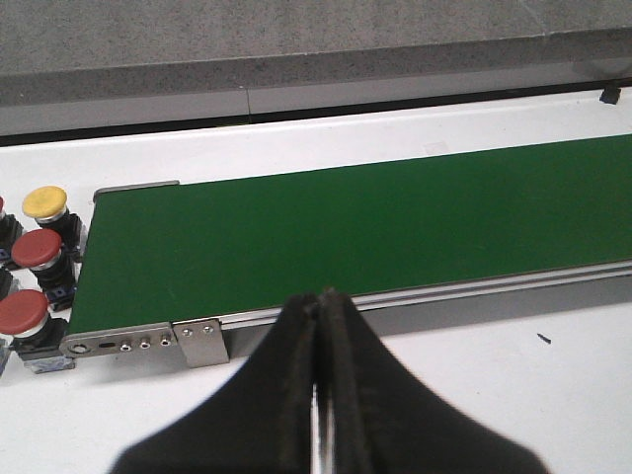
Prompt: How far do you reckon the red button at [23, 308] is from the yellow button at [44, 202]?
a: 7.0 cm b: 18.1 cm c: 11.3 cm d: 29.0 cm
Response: c

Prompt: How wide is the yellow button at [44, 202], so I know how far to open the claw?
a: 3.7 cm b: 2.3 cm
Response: a

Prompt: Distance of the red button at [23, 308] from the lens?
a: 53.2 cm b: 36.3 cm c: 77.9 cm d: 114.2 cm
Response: b

